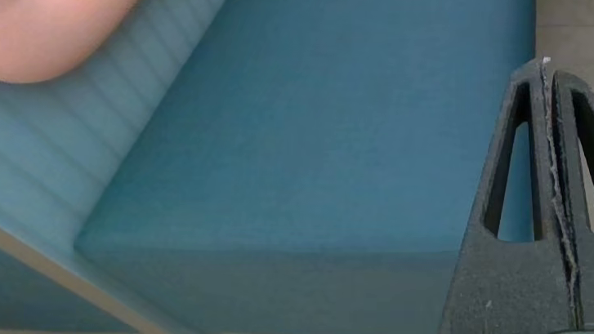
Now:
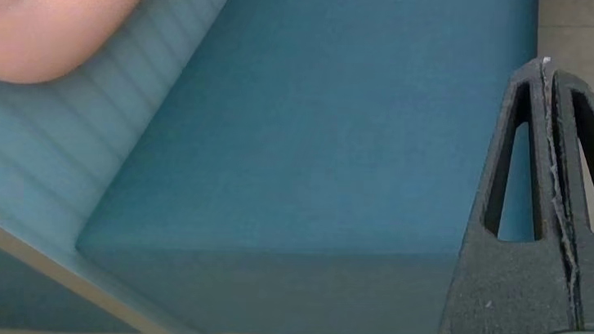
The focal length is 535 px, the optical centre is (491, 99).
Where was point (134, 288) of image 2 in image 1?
[133, 288]
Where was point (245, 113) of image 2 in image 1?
[243, 113]
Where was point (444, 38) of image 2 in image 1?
[441, 37]
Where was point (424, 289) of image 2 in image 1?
[422, 288]
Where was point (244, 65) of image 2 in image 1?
[242, 65]
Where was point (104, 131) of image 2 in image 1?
[103, 130]
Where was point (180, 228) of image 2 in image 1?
[179, 227]
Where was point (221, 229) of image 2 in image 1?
[219, 229]
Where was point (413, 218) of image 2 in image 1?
[411, 217]
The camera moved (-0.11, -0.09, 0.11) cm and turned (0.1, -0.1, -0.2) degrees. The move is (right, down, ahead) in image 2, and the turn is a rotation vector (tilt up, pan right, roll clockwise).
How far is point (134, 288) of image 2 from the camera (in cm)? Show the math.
In image 1: (133, 288)
Lens distortion: small
Corrected for the turn = (133, 288) rotated by (-0.1, 0.1, 0.2) degrees = (133, 288)
Parallax in x = 133 − 134 = -1 px, too small to triangulate
Estimated depth ≈ 62.1 cm
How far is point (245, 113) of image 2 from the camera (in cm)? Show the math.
In image 1: (243, 113)
Lens distortion: small
Corrected for the turn = (243, 113) rotated by (-0.1, 0.1, 0.2) degrees = (244, 113)
Parallax in x = 244 − 245 = -1 px, too small to triangulate
Estimated depth ≈ 65.4 cm
